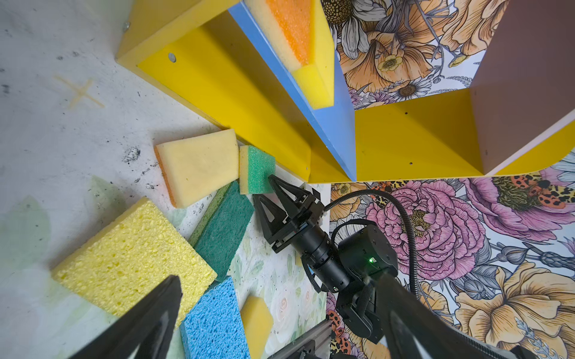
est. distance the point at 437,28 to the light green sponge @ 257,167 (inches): 23.3
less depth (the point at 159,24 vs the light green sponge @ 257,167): point at 159,24
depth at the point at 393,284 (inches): 3.4
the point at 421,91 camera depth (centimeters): 70.4
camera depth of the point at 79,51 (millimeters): 171
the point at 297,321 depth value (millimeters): 508
